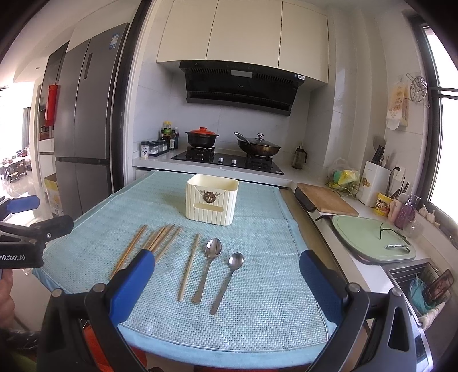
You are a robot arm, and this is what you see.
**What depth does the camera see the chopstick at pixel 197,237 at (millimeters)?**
Roughly 490 mm

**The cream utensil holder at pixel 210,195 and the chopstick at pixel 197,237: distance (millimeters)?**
Roughly 133 mm

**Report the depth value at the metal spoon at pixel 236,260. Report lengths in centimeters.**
Roughly 40.8 cm

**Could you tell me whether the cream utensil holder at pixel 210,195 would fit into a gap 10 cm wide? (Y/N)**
N

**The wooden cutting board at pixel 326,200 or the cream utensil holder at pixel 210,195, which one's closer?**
The cream utensil holder

